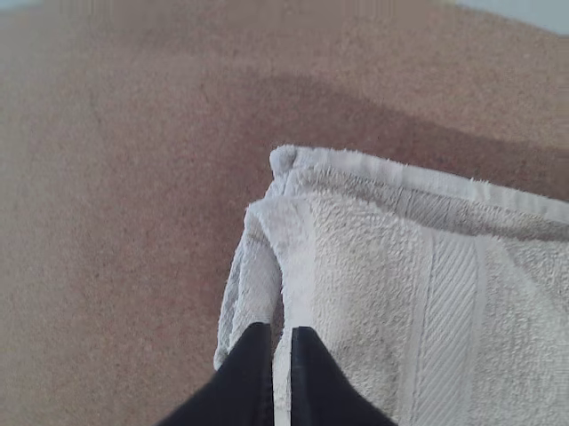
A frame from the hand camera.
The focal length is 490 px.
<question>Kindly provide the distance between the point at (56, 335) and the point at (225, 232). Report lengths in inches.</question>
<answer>Straight line: 5.2 in.</answer>
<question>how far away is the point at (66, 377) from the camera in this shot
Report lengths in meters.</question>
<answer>Maybe 0.257 m.</answer>
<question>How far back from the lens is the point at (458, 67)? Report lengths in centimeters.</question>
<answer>Somewhere near 23.1 cm.</answer>
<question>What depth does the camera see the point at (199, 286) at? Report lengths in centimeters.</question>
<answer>Approximately 24.6 cm.</answer>
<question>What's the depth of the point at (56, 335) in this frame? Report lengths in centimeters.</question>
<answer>It's about 26.5 cm away.</answer>
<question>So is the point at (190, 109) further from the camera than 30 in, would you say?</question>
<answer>nope</answer>
